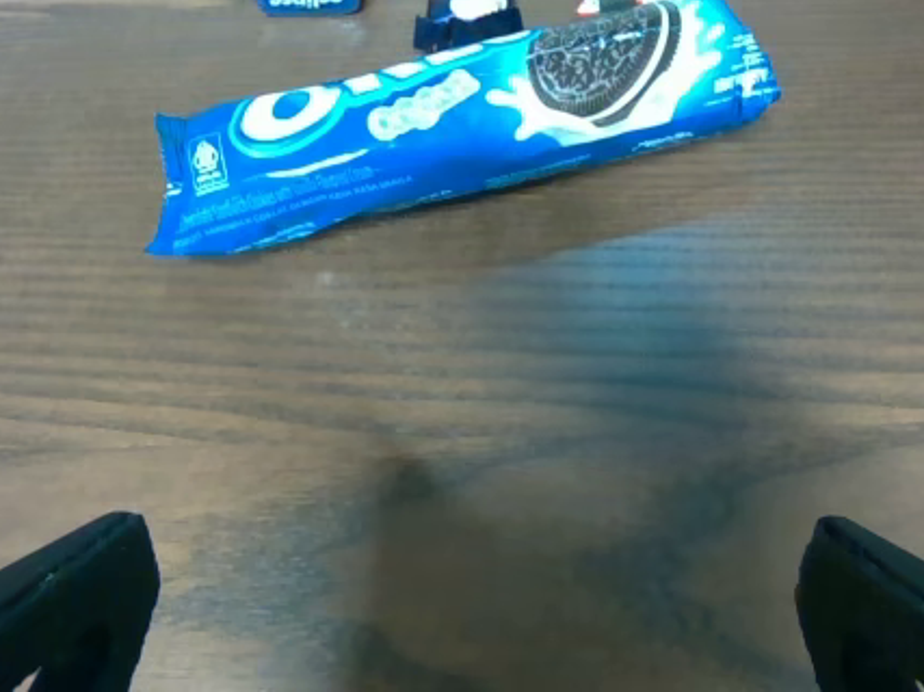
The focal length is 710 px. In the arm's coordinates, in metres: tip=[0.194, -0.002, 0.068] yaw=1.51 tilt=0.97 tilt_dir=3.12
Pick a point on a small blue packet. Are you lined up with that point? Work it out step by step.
Small blue packet: pixel (520, 107)
Spot straight below the gripper: (486, 614)
Offset right in the picture: about 0.011 m
Offset up in the picture: about 0.124 m
Picture right, in the arm's axes = (cos(yaw), sin(yaw)) = (cos(1.51), sin(1.51)) = (0.061, 0.998)
Picture up, in the arm's axes = (-sin(yaw), cos(yaw)) = (-0.998, 0.061)
Move = offset right * picture right + offset up * picture up = 0.011 * (0.061, 0.998) + 0.124 * (-0.998, 0.061) = (-0.123, 0.019) m
New position = tip + move = (0.194, -0.002) + (-0.123, 0.019) = (0.071, 0.017) m
Distance to move = sqrt((-0.123)^2 + 0.019^2) = 0.124 m
Lined up (within 0.02 m)? 0.124 >= 0.02, so no
